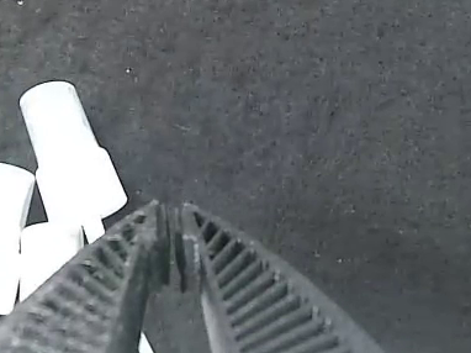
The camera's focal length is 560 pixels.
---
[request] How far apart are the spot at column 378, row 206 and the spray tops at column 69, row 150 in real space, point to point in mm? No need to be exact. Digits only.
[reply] 91
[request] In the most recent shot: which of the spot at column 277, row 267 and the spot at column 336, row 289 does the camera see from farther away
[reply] spot at column 336, row 289
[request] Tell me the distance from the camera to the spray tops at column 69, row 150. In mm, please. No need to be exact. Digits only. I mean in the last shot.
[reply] 157
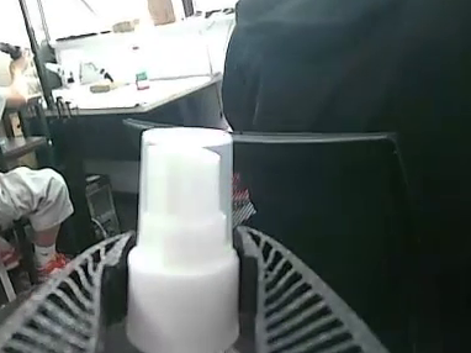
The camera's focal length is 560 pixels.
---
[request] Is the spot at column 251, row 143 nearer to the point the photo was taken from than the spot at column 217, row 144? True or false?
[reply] false
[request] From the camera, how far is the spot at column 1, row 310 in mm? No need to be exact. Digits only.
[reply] 676
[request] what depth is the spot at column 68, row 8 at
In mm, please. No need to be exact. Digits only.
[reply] 2191
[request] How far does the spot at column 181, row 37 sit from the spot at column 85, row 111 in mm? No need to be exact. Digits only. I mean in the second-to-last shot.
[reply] 40
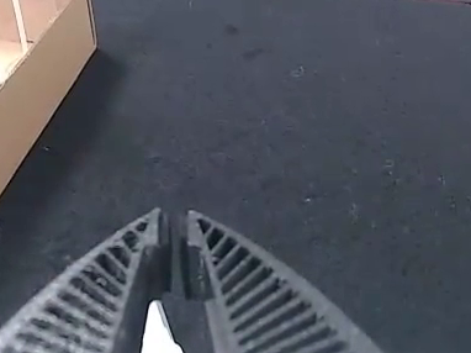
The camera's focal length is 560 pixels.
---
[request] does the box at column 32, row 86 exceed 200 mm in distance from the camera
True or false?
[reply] true
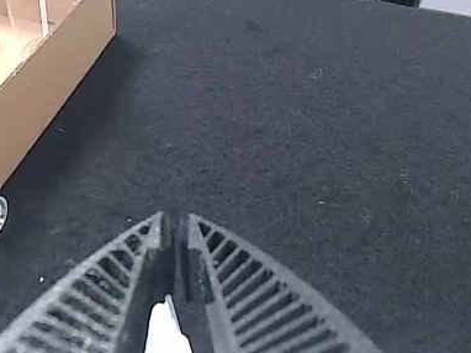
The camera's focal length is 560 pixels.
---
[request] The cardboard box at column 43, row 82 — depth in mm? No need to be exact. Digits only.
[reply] 260
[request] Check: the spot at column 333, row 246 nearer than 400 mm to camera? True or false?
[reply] true
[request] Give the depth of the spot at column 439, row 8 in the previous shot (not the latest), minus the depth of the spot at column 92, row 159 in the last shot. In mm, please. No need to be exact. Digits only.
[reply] 109
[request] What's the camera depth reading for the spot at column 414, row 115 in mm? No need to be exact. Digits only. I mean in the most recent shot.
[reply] 308
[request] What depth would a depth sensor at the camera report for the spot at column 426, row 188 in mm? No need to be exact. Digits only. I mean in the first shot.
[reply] 170
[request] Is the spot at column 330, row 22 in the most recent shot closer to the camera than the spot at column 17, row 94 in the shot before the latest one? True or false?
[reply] false
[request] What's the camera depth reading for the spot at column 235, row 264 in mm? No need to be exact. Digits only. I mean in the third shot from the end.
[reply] 114
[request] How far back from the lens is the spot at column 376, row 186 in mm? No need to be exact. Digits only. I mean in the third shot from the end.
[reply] 618
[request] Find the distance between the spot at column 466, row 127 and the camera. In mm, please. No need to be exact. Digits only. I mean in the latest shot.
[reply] 304
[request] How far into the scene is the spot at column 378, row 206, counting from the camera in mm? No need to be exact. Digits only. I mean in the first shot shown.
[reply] 168
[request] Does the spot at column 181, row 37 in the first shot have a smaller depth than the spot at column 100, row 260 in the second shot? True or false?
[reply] false
